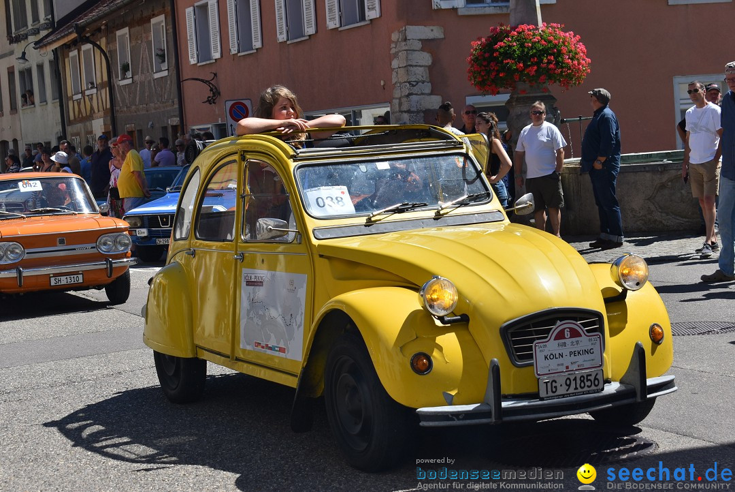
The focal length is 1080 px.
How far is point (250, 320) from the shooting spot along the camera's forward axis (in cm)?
636

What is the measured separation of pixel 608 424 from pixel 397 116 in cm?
1597

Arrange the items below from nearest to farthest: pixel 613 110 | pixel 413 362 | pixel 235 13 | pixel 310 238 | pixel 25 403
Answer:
pixel 413 362
pixel 310 238
pixel 25 403
pixel 613 110
pixel 235 13

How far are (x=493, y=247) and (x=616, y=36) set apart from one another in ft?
58.0

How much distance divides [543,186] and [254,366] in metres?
8.07

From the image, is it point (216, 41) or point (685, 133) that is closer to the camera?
point (685, 133)

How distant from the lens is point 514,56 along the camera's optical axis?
16.9m

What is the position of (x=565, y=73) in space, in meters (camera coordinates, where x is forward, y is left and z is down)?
(17.16, -3.17, -2.75)

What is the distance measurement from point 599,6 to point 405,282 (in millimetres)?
17849

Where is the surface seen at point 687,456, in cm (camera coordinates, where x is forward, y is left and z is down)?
(523, -156, 102)

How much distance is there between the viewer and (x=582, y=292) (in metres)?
5.10

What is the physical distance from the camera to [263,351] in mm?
6207

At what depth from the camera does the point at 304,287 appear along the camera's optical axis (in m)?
5.86

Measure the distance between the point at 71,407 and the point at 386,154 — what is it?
292 centimetres

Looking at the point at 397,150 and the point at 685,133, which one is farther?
the point at 685,133

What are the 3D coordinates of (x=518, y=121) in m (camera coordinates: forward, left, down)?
(17.16, -2.41, -1.98)

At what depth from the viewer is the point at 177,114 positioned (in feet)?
109

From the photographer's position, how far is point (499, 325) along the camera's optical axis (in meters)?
4.88

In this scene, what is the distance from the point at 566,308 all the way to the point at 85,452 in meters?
2.95

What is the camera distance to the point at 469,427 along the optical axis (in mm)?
5793

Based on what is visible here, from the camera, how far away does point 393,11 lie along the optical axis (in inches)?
831

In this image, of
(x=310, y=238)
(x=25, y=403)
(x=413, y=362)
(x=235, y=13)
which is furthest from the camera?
(x=235, y=13)

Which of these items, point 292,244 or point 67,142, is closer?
point 292,244
